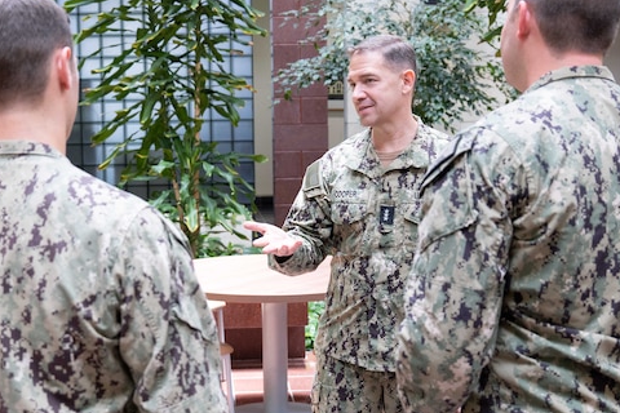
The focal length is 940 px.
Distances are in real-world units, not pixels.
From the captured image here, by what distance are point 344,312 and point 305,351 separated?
120 inches

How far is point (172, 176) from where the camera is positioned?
5.68 meters

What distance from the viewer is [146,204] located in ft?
4.46

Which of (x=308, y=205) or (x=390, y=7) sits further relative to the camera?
(x=390, y=7)

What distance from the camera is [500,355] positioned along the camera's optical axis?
1.68 metres

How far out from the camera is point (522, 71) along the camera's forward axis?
1.79m

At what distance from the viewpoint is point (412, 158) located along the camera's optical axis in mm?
2968

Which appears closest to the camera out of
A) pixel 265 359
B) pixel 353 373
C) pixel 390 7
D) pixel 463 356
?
pixel 463 356

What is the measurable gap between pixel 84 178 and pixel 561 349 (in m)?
0.86

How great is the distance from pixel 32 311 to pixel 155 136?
4.33 meters

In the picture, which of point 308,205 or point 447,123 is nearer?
point 308,205

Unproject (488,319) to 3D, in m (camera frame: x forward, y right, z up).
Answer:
(1.62, 0.31, -0.19)

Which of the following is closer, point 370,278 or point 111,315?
point 111,315

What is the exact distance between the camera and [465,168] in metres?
1.65

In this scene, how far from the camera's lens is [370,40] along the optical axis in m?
3.09

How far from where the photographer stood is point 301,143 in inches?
308

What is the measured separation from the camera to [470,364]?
5.33 feet

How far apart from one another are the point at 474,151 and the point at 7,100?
2.60 ft

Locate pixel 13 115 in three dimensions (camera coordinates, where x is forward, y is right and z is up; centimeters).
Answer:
(137, -44, 14)

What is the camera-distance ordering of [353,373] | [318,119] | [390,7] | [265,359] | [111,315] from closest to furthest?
[111,315], [353,373], [265,359], [390,7], [318,119]

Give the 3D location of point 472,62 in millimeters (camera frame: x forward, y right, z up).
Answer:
(7024, 1209, 1075)

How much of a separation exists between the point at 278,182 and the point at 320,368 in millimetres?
4966

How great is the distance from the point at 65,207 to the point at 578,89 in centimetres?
95
